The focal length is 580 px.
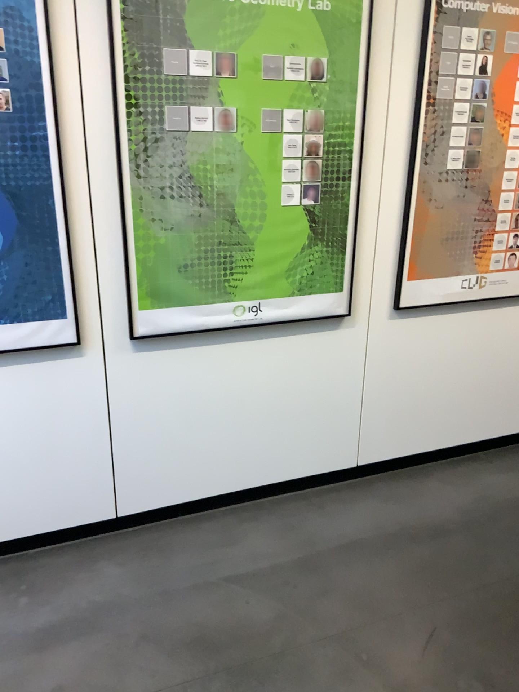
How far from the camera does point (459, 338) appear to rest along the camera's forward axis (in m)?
2.70

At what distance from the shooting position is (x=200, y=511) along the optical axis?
2.48m

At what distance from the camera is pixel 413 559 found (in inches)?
88.4

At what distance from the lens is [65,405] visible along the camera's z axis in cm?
212

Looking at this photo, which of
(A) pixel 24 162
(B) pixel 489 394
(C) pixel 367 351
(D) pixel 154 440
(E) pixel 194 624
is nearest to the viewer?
(A) pixel 24 162

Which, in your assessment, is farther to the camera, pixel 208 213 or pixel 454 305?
pixel 454 305

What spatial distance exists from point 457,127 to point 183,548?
6.57ft

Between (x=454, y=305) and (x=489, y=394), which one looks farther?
(x=489, y=394)

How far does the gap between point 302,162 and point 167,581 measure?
5.31ft

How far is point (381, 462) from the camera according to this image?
9.12 feet

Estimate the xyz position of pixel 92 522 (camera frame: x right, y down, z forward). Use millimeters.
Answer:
(-669, 737, 2314)

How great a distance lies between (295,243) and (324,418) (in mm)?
820

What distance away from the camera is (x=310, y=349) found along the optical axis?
7.95 ft

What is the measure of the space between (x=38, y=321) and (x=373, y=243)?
1.33 metres

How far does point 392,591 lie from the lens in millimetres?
2082

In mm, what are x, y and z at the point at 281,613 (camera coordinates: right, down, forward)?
(78, 946, 1980)

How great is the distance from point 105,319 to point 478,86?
5.63 ft

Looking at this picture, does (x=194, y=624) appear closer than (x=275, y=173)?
Yes

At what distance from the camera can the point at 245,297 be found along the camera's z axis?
222 cm

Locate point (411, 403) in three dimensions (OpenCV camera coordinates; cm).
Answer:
(72, 30, 272)

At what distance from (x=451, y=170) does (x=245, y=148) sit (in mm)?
903

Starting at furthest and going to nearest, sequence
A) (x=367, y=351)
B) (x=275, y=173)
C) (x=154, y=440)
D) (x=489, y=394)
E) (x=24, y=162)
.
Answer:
(x=489, y=394)
(x=367, y=351)
(x=154, y=440)
(x=275, y=173)
(x=24, y=162)

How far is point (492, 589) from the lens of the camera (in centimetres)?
210
